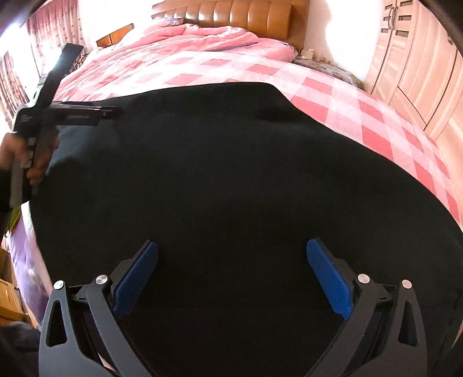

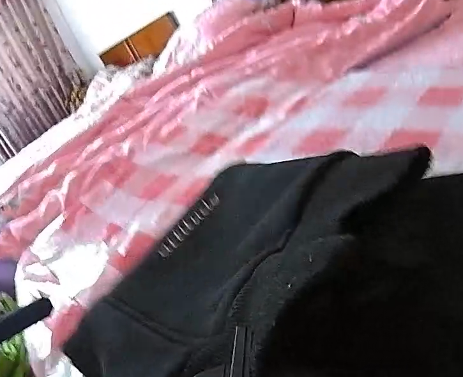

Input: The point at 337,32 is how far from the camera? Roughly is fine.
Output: 112 centimeters.
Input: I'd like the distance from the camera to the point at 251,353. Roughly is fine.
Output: 10 centimeters.
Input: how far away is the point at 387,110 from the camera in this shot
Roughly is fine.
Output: 45 centimeters.
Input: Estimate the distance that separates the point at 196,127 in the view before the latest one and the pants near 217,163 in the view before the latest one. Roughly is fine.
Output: 5 centimeters.
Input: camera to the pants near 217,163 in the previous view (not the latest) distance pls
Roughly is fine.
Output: 14 centimeters.
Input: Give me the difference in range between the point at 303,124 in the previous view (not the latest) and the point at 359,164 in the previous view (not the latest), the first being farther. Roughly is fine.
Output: 2 centimeters.
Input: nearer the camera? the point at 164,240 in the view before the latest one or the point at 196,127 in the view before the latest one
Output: The point at 164,240 in the view before the latest one.
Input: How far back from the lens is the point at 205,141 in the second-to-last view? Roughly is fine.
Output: 16 centimeters.
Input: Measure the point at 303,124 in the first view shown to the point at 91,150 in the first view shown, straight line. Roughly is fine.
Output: 25 centimeters.
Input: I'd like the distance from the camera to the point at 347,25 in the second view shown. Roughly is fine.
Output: 117 centimeters.
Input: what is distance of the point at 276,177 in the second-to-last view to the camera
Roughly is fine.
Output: 13 centimeters.
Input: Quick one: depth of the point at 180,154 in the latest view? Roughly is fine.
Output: 65 centimeters.
